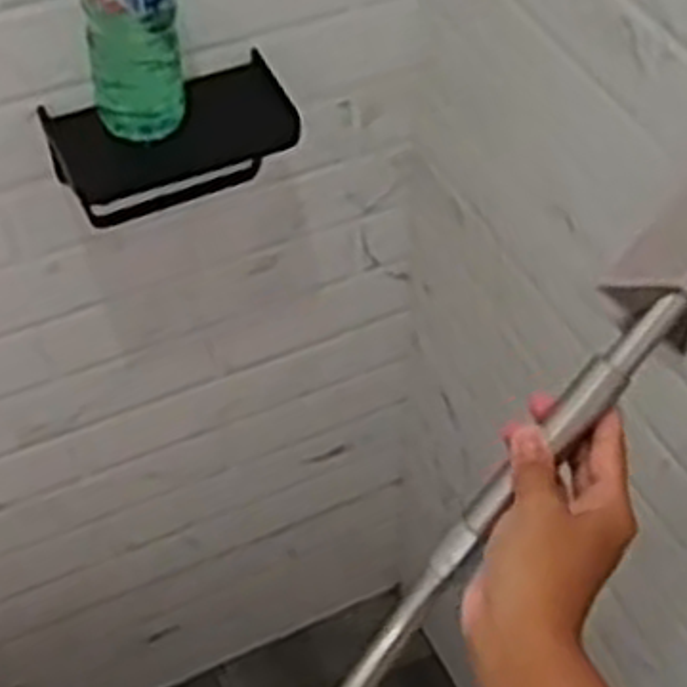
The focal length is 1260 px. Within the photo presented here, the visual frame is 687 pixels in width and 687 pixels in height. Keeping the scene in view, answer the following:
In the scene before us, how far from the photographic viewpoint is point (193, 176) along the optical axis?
0.959 meters

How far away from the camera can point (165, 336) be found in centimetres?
119.5

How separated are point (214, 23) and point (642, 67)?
1.112ft

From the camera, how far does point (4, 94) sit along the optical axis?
92.7 centimetres

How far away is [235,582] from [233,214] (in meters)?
0.498

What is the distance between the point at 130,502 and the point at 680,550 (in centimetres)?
61.2

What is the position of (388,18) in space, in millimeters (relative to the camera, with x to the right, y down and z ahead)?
(38, -269, 1048)

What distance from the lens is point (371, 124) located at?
3.664ft

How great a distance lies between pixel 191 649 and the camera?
4.717 feet

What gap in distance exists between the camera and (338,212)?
1157 millimetres

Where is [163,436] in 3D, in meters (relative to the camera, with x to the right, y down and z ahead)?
(-0.182, 0.094, 1.294)

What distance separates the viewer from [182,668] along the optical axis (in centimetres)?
143.5

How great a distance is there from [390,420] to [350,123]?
0.416 metres

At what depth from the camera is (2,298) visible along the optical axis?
3.501 feet

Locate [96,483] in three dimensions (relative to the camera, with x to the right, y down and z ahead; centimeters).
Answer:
(-24.6, 14.0, 128.1)

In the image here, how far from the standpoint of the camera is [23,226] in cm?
102.7

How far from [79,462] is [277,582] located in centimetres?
32.5
